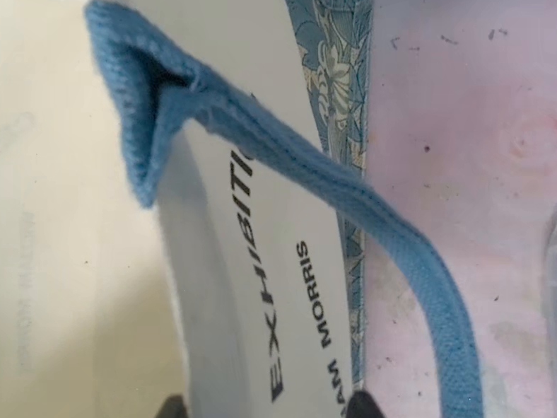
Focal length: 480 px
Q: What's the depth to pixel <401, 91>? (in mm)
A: 289 millimeters.
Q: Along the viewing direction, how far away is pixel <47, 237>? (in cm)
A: 22.1 centimeters.
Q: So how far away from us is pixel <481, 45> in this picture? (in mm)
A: 269 millimeters.
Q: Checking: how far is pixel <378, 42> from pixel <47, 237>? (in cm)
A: 21.6 centimeters.
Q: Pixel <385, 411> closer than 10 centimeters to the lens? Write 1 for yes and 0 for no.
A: 0
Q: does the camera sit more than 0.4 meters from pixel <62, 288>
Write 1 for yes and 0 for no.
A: 0
